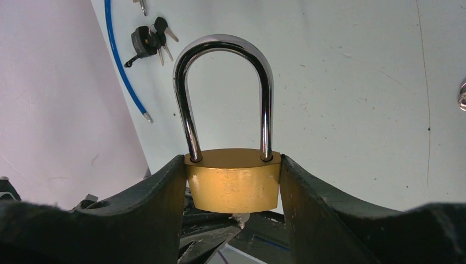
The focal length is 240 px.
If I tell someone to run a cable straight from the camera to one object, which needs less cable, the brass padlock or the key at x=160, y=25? The brass padlock
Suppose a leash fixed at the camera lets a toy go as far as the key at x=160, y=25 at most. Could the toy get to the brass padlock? Yes
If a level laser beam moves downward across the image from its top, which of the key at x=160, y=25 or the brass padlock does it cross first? The key
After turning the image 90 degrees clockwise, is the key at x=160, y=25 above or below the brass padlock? Above
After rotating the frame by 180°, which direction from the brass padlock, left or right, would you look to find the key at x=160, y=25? Right
